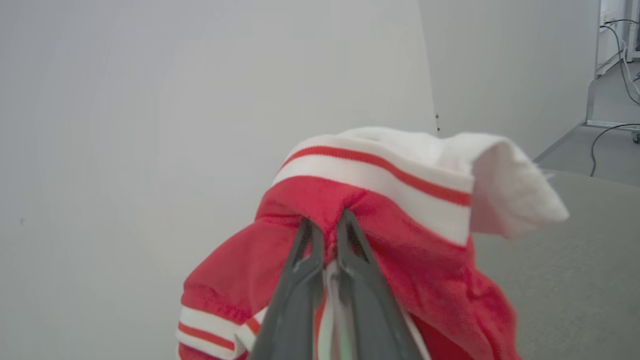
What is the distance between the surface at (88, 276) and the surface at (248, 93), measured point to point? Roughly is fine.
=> 36 centimetres
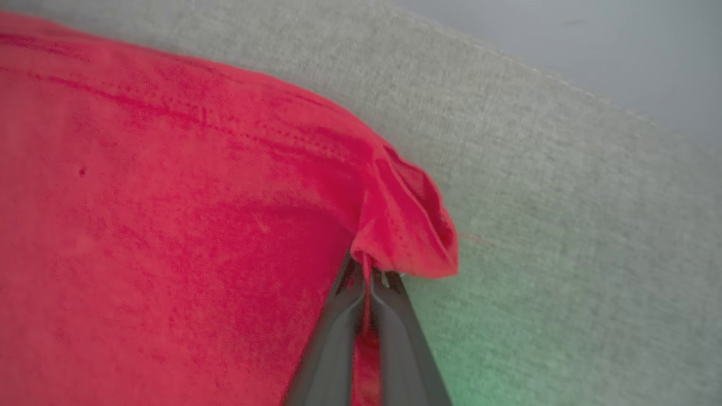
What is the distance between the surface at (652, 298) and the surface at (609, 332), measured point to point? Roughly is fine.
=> 2 centimetres
